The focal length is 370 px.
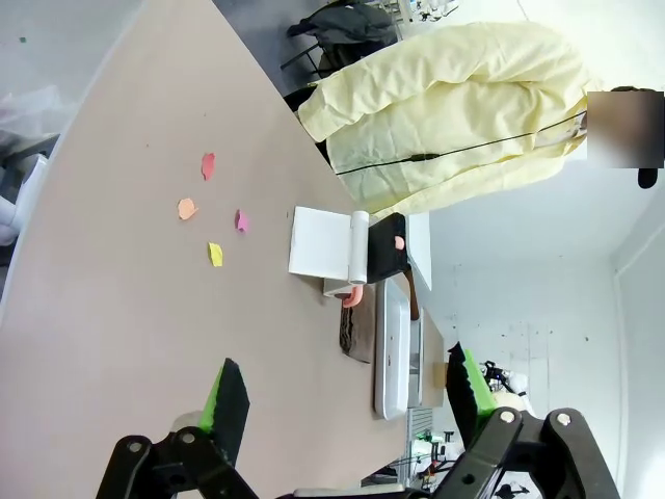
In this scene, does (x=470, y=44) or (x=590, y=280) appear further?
(x=590, y=280)

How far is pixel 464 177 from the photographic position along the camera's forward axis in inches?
31.97

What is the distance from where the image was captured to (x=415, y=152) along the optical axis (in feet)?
2.586

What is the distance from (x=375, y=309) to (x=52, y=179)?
782 mm

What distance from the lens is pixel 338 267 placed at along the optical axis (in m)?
0.534

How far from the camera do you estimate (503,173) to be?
0.784 meters

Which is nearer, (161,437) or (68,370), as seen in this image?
(68,370)

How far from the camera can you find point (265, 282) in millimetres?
458

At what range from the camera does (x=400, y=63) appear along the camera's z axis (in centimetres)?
66.0

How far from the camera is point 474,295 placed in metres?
4.361

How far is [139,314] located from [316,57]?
9.675ft

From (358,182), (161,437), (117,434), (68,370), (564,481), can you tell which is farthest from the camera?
(358,182)

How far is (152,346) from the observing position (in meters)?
0.284

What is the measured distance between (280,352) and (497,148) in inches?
24.24

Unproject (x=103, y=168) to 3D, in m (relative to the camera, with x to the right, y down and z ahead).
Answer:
(-0.183, -0.077, 0.244)

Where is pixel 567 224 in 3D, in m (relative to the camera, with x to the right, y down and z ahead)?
(2.435, -0.479, 3.488)

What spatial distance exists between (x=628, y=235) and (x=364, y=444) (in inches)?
159.37

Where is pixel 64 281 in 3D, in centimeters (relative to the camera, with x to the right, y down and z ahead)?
(-19.0, 0.8, 21.1)

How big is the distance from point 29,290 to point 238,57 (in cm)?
36.9

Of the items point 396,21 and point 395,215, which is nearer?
point 395,215

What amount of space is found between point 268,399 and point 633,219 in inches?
163.69

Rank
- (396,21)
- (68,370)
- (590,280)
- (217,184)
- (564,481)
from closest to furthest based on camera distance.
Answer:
(564,481)
(68,370)
(217,184)
(396,21)
(590,280)

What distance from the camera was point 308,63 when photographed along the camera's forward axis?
8.526ft
